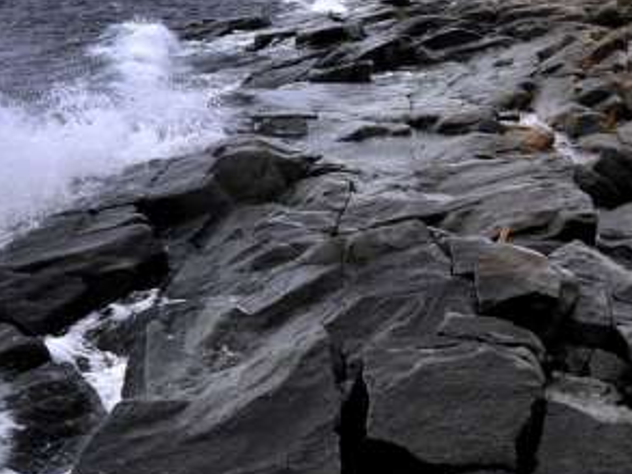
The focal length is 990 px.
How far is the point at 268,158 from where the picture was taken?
51.3 feet

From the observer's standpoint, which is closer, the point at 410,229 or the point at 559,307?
the point at 559,307

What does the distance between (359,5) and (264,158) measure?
111 ft

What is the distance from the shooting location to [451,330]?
334 inches

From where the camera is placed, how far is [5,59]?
37359mm

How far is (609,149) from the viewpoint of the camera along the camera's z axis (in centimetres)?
1343

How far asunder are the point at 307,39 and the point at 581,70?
43.5 ft

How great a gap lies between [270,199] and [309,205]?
132 cm

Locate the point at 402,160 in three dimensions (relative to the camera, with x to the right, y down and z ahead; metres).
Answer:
(1.47, -1.31, 16.92)

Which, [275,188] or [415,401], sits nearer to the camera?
[415,401]

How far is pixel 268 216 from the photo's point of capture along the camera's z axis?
14.0 meters

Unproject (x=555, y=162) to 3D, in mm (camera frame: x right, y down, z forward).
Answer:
(3486, -1073, 14131)

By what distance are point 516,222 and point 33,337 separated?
5.51 m

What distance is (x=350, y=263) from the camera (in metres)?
10.7

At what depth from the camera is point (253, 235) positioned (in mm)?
13038

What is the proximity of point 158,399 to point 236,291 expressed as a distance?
288 centimetres

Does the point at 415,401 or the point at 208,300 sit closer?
the point at 415,401

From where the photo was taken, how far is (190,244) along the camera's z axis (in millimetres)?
14370

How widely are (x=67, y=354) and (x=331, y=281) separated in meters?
3.16

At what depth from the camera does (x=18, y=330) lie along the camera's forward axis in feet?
39.5

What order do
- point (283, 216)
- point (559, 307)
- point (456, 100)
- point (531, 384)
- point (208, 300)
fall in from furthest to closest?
point (456, 100)
point (283, 216)
point (208, 300)
point (559, 307)
point (531, 384)

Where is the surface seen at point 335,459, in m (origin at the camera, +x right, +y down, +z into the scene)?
(0.16, 1.57, 7.27)

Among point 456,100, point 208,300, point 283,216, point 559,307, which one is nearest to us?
point 559,307
